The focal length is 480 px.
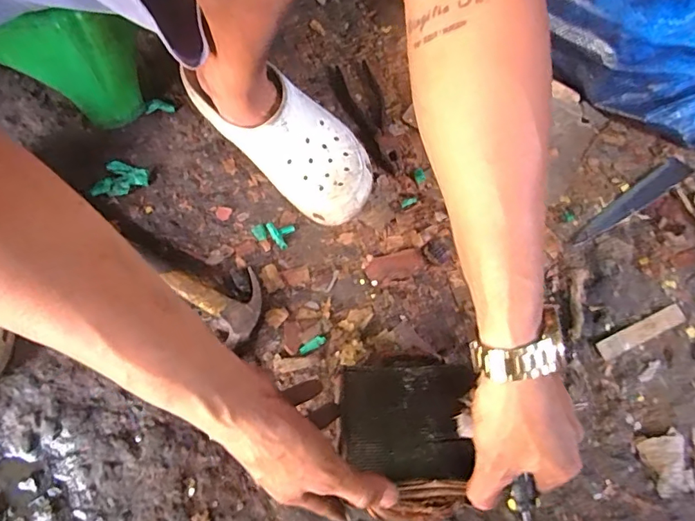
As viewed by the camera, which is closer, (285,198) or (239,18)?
(239,18)

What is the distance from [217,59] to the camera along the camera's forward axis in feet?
1.49

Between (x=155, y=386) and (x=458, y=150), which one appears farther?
(x=458, y=150)

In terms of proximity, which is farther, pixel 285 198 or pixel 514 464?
pixel 285 198

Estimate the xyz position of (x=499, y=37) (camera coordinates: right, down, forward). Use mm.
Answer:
(84, -124, 271)

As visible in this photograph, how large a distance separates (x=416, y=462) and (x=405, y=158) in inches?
14.31

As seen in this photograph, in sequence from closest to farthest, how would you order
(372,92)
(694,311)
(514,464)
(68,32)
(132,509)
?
1. (514,464)
2. (132,509)
3. (68,32)
4. (694,311)
5. (372,92)

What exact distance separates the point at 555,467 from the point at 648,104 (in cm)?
51.1

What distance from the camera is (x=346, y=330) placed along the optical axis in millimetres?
508

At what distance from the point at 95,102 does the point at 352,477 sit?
0.50 m

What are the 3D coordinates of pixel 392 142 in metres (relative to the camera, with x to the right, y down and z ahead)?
(0.056, -0.148, 0.602)

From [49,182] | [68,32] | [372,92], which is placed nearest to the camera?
[49,182]

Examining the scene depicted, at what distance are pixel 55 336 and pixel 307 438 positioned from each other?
0.526 feet

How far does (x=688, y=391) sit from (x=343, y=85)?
1.723ft

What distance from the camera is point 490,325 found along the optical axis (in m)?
0.30

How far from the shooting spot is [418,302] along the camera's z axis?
53.1 cm

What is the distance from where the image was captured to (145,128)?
597 millimetres

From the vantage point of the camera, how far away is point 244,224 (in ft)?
1.83

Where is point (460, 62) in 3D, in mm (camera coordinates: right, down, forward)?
(66, -116, 283)

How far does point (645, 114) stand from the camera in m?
0.60

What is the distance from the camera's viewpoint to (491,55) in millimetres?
274

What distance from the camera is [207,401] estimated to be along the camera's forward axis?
28.0 centimetres

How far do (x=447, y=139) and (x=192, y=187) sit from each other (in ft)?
1.20
